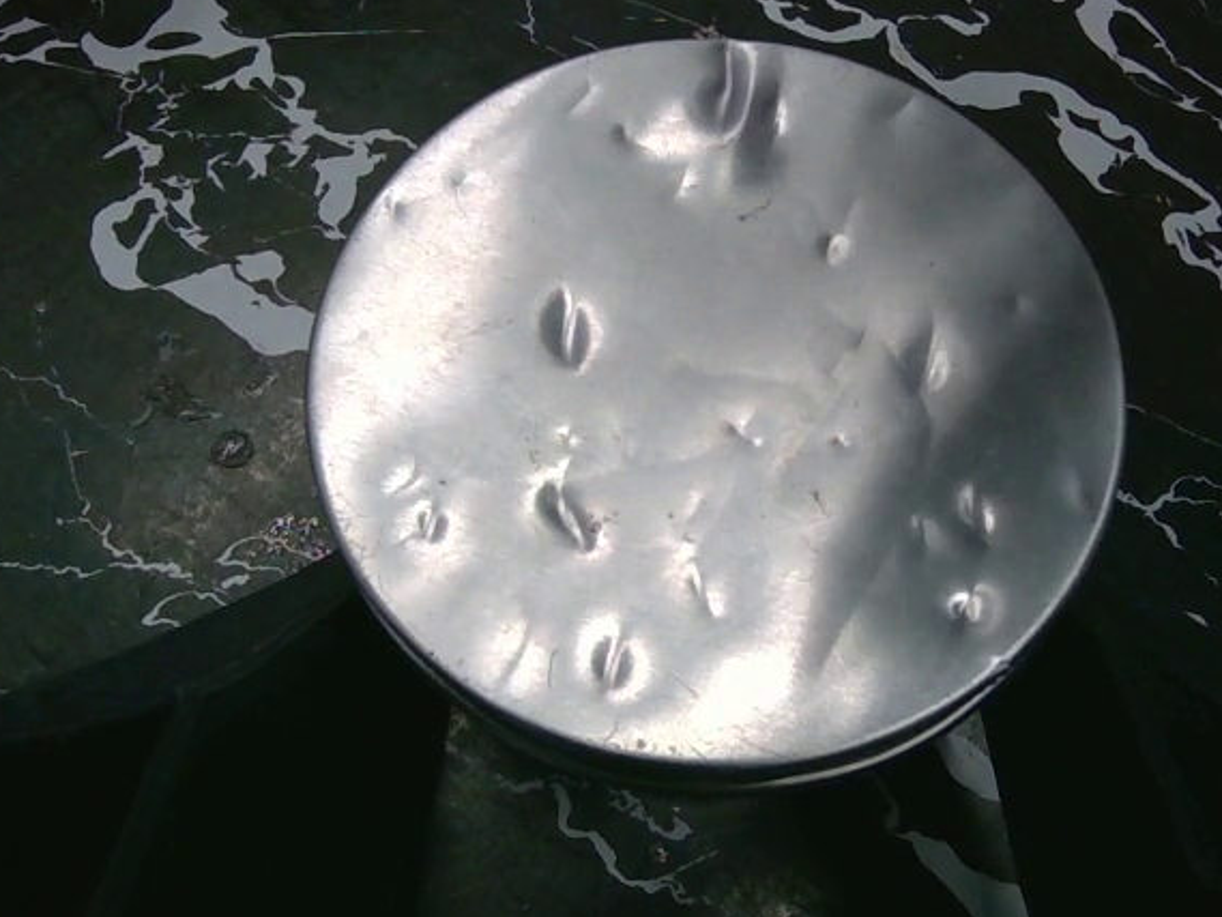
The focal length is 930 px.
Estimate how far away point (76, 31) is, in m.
0.185
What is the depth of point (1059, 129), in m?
0.213
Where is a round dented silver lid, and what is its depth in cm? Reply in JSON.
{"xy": [718, 406], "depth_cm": 9.0}
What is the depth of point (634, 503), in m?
0.086
